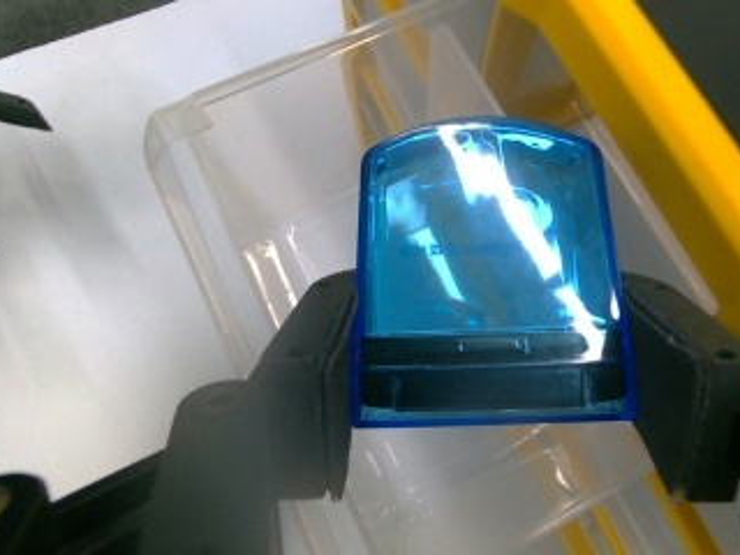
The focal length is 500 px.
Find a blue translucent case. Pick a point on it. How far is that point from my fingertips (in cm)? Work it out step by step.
Where the fingertips would meet: pixel (480, 306), depth: about 11.2 cm
Blue translucent case: pixel (491, 329), depth: about 8.4 cm
Ahead = object depth - fingertip depth = 8.4 - 11.2 = -2.8 cm
Right of the fingertips: about 0.0 cm
Down from the fingertips: about 0.2 cm
Total distance = sqrt(ahead^2 + right^2 + down^2) = sqrt((-2.8)^2 + 0.0^2 + 0.2^2) = 2.8 cm
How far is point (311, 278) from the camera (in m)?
0.403
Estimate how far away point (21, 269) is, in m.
0.392
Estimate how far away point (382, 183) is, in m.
0.091
